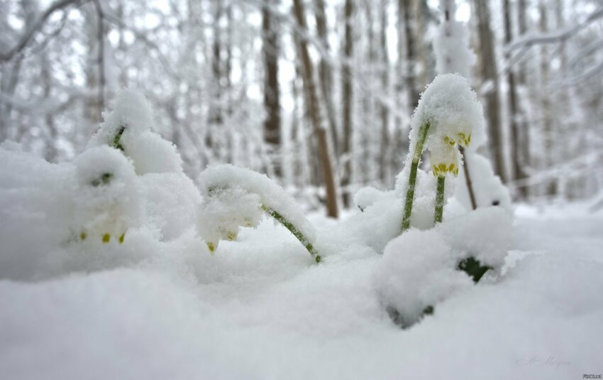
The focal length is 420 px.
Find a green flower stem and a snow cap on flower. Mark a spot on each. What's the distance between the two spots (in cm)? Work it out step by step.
Green flower stem: pixel (413, 175), depth ~ 15.5 cm
Snow cap on flower: pixel (447, 117), depth ~ 14.6 cm
Offset in the image plane ~ 2.2 cm
Depth offset = 15.5 - 14.6 = 0.9 cm
Distance = sqrt(offset in the image plane**2 + depth offset**2) = sqrt(2.2**2 + 0.9**2) = 2.4 cm
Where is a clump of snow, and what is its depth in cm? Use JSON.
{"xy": [251, 188], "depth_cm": 15.2}
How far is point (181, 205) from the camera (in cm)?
19.0
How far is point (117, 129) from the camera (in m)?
0.163
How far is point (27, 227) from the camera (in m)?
0.136
